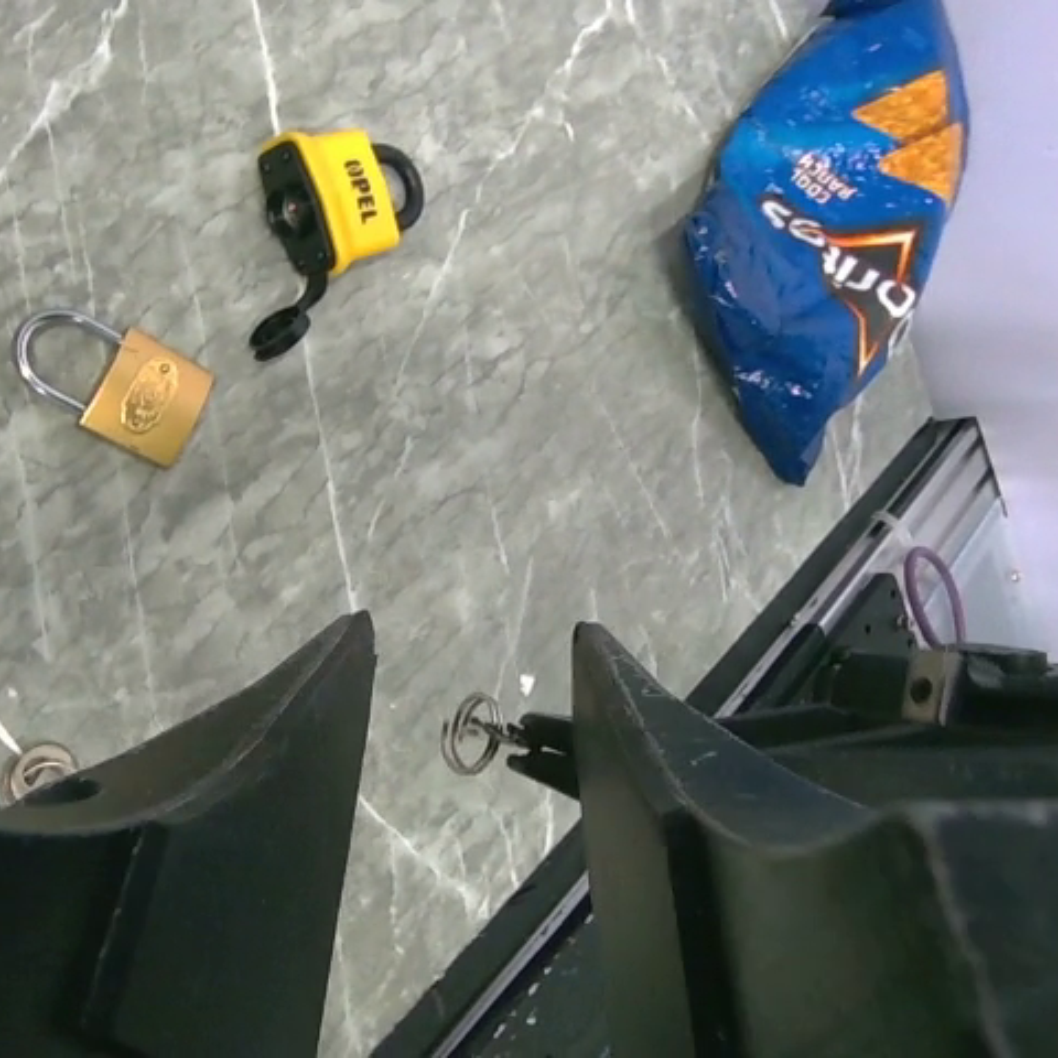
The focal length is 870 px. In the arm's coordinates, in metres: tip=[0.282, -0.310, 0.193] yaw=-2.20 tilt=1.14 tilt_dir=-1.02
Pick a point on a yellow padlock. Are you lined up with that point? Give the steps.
Yellow padlock: pixel (336, 206)
Where the gripper would land, going straight down: (153, 633)
Error right in the picture ≈ 0.042 m
Error up in the picture ≈ 0.150 m
Picture right, in the arm's axes = (cos(yaw), sin(yaw)) = (cos(-2.20), sin(-2.20)) = (-0.589, -0.808)
Picture up, in the arm's axes = (-sin(yaw), cos(yaw)) = (0.808, -0.589)
Move = error right × picture right + error up × picture up = 0.042 × (-0.589, -0.808) + 0.150 × (0.808, -0.589) = (0.096, -0.122) m
Target = tip + move = (0.282, -0.310) + (0.096, -0.122) = (0.378, -0.432) m
Length of the move = √(0.096² + (-0.122)²) = 0.155 m
Lined up (within 0.02 m)? 0.155 ≥ 0.02, so no
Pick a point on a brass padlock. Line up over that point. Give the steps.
Brass padlock: pixel (124, 391)
Where the gripper would land, going straight down: (153, 633)
Error right in the picture ≈ -0.019 m
Error up in the picture ≈ 0.077 m
Picture right, in the arm's axes = (cos(yaw), sin(yaw)) = (cos(-2.20), sin(-2.20)) = (-0.589, -0.808)
Picture up, in the arm's axes = (-sin(yaw), cos(yaw)) = (0.808, -0.589)
Move = error right × picture right + error up × picture up = -0.019 × (-0.589, -0.808) + 0.077 × (0.808, -0.589) = (0.073, -0.030) m
Target = tip + move = (0.282, -0.310) + (0.073, -0.030) = (0.355, -0.340) m
Length of the move = √(0.073² + (-0.030)²) = 0.079 m
Lined up already (within 0.02 m)? 0.079 ≥ 0.02, so no
